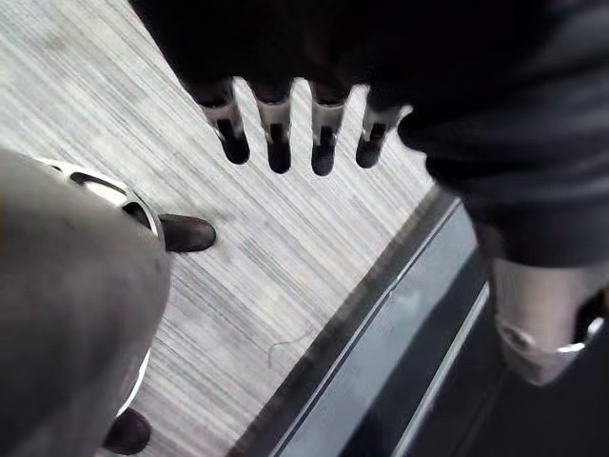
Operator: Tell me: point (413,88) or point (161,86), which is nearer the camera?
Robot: point (413,88)
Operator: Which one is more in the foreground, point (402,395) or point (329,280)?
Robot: point (402,395)
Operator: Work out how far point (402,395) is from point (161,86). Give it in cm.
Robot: 70.7 centimetres
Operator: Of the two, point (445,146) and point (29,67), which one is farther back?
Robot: point (29,67)
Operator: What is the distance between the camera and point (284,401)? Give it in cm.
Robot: 57.3 centimetres
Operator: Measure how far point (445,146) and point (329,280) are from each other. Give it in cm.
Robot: 56.8 centimetres
